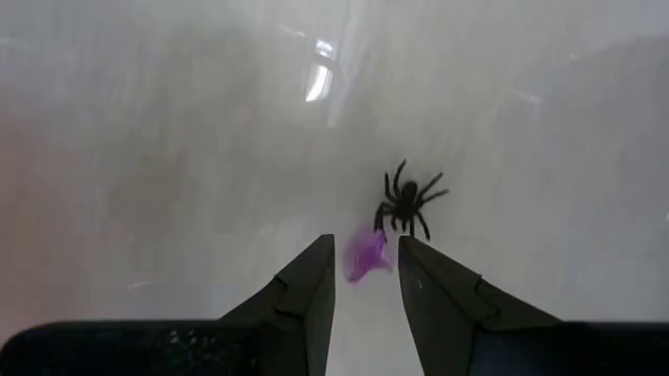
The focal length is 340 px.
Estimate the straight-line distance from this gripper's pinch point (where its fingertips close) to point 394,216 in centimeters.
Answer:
3.3

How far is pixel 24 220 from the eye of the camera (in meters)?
0.106

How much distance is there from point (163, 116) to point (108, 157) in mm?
22

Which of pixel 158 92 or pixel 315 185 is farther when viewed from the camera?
pixel 315 185

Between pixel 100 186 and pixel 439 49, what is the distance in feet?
0.416

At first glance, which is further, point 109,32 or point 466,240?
point 466,240

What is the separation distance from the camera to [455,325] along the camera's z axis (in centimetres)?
6.7

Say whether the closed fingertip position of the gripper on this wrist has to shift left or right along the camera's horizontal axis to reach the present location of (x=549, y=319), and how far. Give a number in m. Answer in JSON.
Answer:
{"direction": "right", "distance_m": 0.028}

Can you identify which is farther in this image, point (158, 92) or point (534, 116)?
point (534, 116)

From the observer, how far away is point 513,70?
135 millimetres

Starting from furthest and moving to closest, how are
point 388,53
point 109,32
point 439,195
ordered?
point 439,195
point 388,53
point 109,32

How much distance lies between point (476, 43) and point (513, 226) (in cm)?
8.4

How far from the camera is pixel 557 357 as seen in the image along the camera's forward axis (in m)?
0.041

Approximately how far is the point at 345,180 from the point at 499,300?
75mm

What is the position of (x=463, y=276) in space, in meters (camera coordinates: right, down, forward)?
(0.029, 0.019, 0.077)

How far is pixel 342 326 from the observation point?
0.488ft

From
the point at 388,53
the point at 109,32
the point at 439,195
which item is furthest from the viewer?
the point at 439,195

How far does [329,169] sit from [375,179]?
0.019 metres

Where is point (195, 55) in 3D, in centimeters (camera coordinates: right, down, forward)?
(-4.4, -4.3, 10.6)

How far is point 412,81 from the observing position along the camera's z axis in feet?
0.413

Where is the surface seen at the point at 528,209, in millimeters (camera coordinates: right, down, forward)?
(89, 8, 157)

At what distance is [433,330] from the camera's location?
78 millimetres

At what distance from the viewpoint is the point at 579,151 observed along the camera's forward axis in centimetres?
15.5

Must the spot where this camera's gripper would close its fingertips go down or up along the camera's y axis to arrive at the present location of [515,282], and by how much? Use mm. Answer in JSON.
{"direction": "down", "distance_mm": 26}

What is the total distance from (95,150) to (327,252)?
0.081 m

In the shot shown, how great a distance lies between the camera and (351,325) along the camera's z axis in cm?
15.0

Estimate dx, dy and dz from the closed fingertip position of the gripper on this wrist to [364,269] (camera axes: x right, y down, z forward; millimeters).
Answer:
(1, 14, 33)
